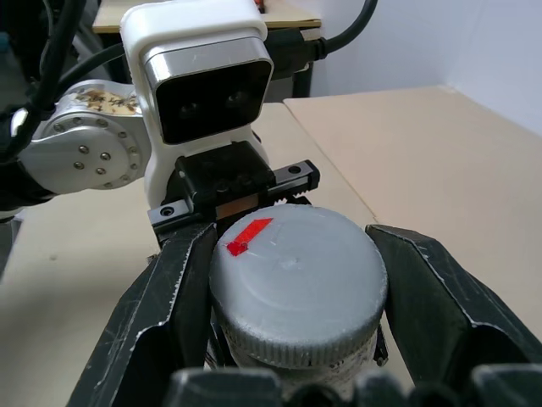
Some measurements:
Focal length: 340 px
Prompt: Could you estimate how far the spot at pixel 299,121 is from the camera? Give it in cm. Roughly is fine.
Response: approx. 62 cm

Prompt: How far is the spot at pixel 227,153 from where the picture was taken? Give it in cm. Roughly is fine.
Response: approx. 15 cm

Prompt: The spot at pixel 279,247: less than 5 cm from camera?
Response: no

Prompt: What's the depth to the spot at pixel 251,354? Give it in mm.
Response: approx. 76 mm

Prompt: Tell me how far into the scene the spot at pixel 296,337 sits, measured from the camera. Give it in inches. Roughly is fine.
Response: approx. 3 in

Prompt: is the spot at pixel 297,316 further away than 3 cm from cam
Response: yes

